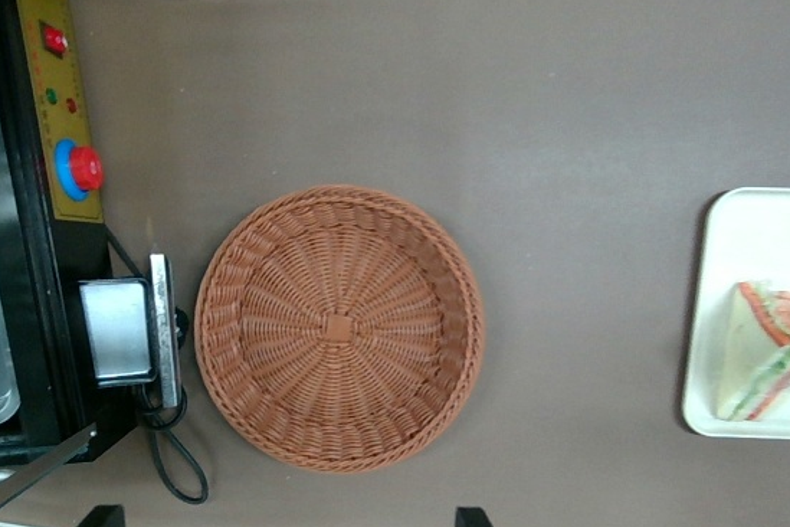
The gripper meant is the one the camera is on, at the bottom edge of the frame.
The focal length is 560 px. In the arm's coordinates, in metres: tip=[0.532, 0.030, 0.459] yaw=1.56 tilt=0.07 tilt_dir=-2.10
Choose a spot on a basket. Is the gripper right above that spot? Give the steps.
Basket: at (340, 327)
Spot straight below the gripper: (349, 331)
Error right in the picture: about -0.009 m
Error up in the picture: about 0.005 m
Picture right, in the arm's axes = (cos(yaw), sin(yaw)) = (cos(1.56), sin(1.56)) = (0.011, 1.000)
Picture up, in the arm's axes = (-sin(yaw), cos(yaw)) = (-1.000, 0.011)
Move = error right * picture right + error up * picture up = -0.009 * (0.011, 1.000) + 0.005 * (-1.000, 0.011) = (-0.005, -0.009) m
New position = tip + move = (0.532, 0.030) + (-0.005, -0.009) = (0.527, 0.021) m
Length of the move = sqrt((-0.005)^2 + (-0.009)^2) = 0.010 m
Lined up (within 0.02 m)? 0.010 < 0.02, so yes
